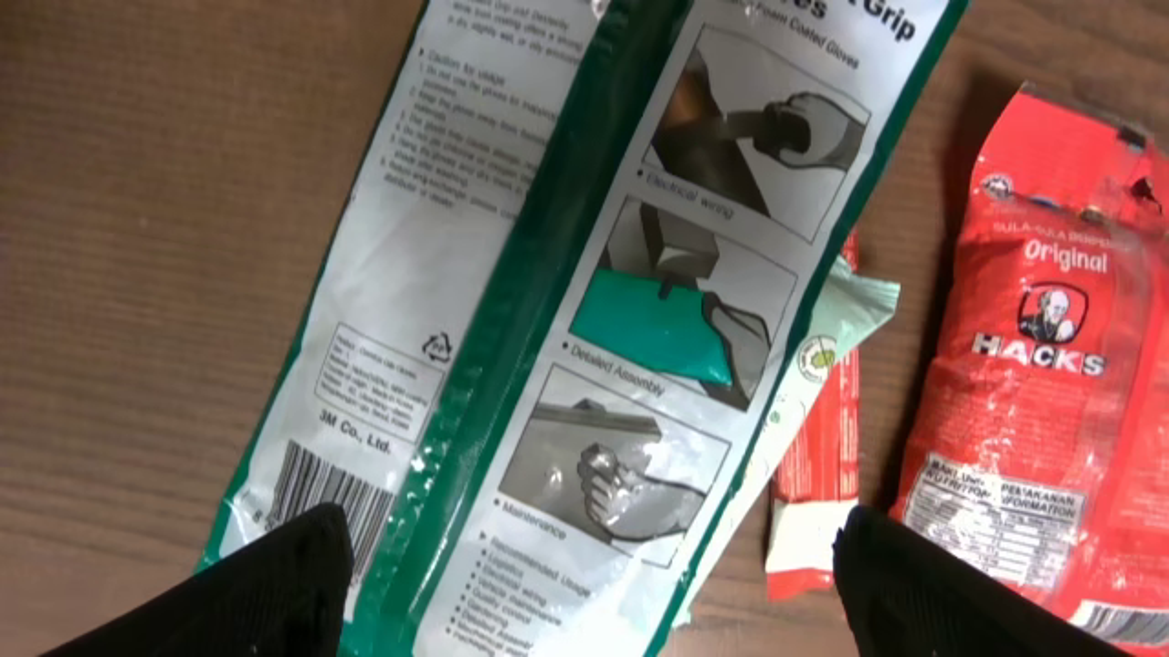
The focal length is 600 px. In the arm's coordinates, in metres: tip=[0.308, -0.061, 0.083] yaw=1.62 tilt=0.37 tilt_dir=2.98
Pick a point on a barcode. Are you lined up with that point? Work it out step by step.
Barcode: pixel (315, 482)
Going straight down, the gripper lands at: (566, 442)
Gap right in the image ≈ -0.068 m
Gap up in the image ≈ -0.016 m
Image right, in the arm's axes = (cos(yaw), sin(yaw)) = (cos(1.62), sin(1.62)) = (-0.049, 0.999)
Image up, in the arm's axes = (-sin(yaw), cos(yaw)) = (-0.999, -0.049)
Move = gap right × image right + gap up × image up = -0.068 × (-0.049, 0.999) + (-0.016) × (-0.999, -0.049) = (0.019, -0.067) m
New position = tip + move = (0.308, -0.061) + (0.019, -0.067) = (0.327, -0.128) m
Distance to move = √(0.019² + (-0.067)²) = 0.070 m
Lined up (within 0.02 m)? 0.070 ≥ 0.02, so no
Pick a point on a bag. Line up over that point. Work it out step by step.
Bag: pixel (1032, 475)
Going straight down, the gripper lands at: (566, 442)
Gap right in the image ≈ 0.134 m
Gap up in the image ≈ -0.013 m
Image right, in the arm's axes = (cos(yaw), sin(yaw)) = (cos(1.62), sin(1.62)) = (-0.049, 0.999)
Image up, in the arm's axes = (-sin(yaw), cos(yaw)) = (-0.999, -0.049)
Move = gap right × image right + gap up × image up = 0.134 × (-0.049, 0.999) + (-0.013) × (-0.999, -0.049) = (0.006, 0.135) m
New position = tip + move = (0.308, -0.061) + (0.006, 0.135) = (0.314, 0.074) m
Distance to move = √(0.006² + 0.135²) = 0.135 m
Lined up before the move (within 0.02 m)? 0.135 ≥ 0.02, so no
